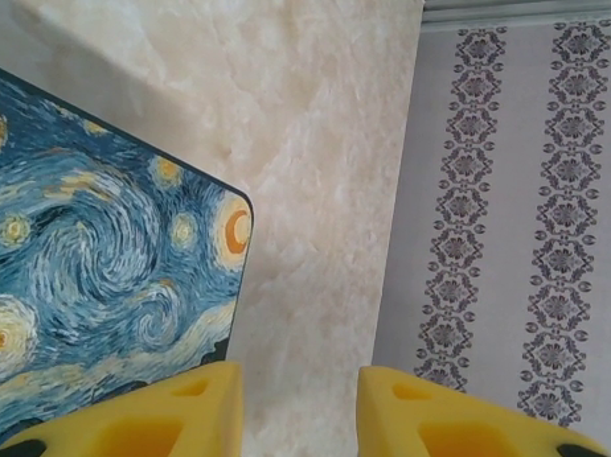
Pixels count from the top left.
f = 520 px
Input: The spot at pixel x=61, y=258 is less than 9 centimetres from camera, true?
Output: no
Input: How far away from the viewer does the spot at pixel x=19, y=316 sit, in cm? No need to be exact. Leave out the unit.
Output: 14
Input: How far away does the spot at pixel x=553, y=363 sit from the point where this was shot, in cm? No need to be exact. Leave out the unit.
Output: 65
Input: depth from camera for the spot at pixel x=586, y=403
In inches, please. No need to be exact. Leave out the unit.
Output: 25
